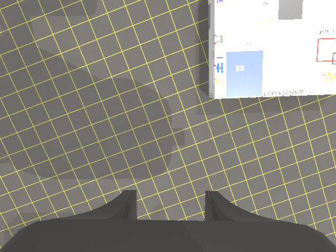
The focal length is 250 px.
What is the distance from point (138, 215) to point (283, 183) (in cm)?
11.5

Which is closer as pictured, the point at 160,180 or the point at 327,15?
the point at 327,15

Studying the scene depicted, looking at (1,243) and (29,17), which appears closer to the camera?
(29,17)

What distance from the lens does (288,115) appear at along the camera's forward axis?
0.180 metres

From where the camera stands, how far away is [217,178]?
0.188 m

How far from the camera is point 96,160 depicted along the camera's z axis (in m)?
0.185

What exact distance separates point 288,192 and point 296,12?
127 mm

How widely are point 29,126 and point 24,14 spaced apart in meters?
0.076

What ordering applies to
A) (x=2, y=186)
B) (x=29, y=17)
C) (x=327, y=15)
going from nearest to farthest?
(x=327, y=15) < (x=29, y=17) < (x=2, y=186)

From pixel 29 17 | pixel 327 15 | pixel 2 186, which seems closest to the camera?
pixel 327 15

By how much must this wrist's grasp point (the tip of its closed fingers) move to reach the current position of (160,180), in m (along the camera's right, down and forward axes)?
(-0.007, 0.002, 0.063)

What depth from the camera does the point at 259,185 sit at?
0.189 meters

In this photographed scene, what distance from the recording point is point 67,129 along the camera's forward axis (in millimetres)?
180

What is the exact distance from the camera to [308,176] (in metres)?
0.188

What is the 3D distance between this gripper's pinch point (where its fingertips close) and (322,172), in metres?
0.132

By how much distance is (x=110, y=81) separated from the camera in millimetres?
175

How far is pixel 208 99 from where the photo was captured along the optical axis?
0.177m

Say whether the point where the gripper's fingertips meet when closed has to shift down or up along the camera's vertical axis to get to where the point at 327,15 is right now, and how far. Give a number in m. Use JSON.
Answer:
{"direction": "up", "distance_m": 0.105}

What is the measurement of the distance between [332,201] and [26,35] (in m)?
0.256

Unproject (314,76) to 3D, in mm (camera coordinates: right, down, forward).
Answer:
(91, -31, 153)

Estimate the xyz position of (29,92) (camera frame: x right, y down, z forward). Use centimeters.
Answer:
(-9.8, -2.3, 17.6)

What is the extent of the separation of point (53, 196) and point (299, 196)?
0.189m

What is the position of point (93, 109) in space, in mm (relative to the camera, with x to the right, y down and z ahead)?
(-54, -12, 178)

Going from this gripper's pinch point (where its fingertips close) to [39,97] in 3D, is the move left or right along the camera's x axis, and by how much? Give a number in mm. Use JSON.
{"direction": "left", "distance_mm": 93}

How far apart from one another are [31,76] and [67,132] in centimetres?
4.6

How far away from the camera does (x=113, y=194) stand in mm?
189

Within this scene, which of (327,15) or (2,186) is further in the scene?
(2,186)
